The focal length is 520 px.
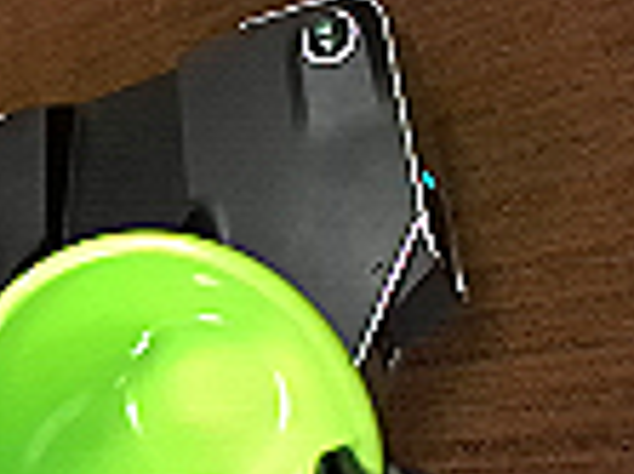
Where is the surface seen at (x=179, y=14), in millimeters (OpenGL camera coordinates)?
(-229, 373, -855)

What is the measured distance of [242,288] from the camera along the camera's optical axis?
158 millimetres

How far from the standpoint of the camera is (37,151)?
60.5 centimetres

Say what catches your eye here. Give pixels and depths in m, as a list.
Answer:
- light green bowl (162, 385): 0.171 m

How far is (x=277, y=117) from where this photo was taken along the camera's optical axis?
0.506 meters

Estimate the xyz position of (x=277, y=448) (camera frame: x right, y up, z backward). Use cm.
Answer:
(-1.3, -6.6, -16.0)

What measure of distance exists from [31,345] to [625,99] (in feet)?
2.348

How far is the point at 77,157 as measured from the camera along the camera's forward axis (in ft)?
2.079

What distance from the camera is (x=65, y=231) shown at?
59.9cm

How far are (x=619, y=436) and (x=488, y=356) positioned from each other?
0.561ft

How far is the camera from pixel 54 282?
0.482 feet

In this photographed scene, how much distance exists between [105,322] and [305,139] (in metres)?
0.356

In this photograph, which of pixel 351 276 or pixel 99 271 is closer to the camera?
pixel 99 271

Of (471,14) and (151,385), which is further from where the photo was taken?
(471,14)

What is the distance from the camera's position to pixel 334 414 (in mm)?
155

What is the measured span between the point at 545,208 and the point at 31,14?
3.166 feet

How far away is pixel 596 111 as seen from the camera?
2.188 feet

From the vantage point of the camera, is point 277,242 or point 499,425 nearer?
point 277,242
